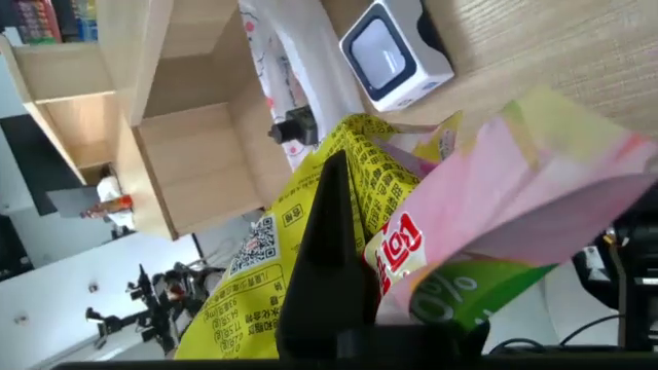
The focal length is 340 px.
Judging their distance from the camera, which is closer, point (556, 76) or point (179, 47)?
point (556, 76)

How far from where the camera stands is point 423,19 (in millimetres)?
392

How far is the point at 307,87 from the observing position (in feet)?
1.604

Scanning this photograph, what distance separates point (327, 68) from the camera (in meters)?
0.495

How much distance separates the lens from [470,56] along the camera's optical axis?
0.373 m

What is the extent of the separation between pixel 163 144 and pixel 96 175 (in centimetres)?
154.4

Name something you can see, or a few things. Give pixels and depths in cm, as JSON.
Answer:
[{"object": "scanner", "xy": [389, 53], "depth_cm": 38.6}]

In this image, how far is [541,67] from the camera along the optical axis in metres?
0.323

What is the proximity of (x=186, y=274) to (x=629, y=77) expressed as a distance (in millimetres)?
2168

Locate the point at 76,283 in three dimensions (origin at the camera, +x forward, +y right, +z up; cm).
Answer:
(400.2, -301.4, -119.1)

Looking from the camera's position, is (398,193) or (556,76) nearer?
(398,193)

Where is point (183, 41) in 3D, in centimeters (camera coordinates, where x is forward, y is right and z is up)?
(80.0, -34.4, 34.3)

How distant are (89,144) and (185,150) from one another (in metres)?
1.038

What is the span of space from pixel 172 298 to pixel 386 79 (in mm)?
1908

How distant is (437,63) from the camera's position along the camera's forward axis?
0.377 metres

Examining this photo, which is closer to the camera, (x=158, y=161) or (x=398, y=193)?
(x=398, y=193)

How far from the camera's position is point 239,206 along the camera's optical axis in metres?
0.952

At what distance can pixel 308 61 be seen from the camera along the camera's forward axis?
0.483 meters
